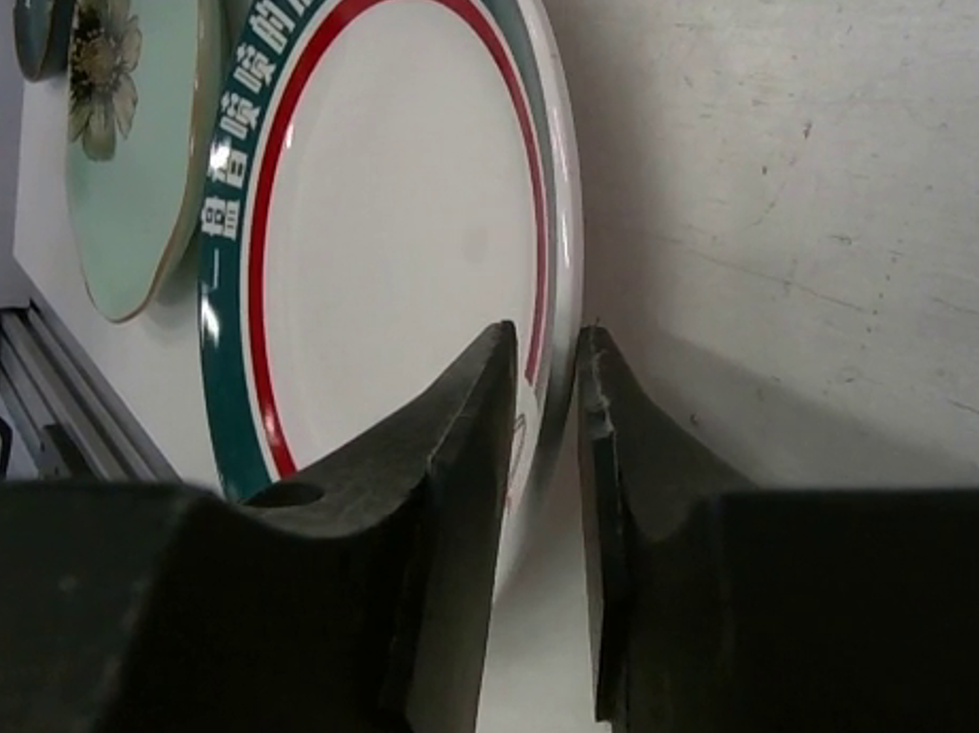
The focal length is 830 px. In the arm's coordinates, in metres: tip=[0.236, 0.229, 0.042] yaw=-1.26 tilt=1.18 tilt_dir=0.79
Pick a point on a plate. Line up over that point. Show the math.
Plate: pixel (147, 56)
Spot straight below the gripper: (650, 345)
Gap right in the picture ≈ -0.300 m
Gap up in the picture ≈ 0.125 m
Picture right, in the arm's axes = (cos(yaw), sin(yaw)) = (cos(-1.26), sin(-1.26)) = (0.306, -0.952)
Picture up, in the arm's axes = (-sin(yaw), cos(yaw)) = (0.952, 0.306)
Move = gap right × picture right + gap up × picture up = -0.300 × (0.306, -0.952) + 0.125 × (0.952, 0.306) = (0.027, 0.324) m
Target = tip + move = (0.236, 0.229) + (0.027, 0.324) = (0.263, 0.553) m
Length of the move = √(0.027² + 0.324²) = 0.325 m
Lined up before the move (within 0.02 m)? 0.325 ≥ 0.02, so no
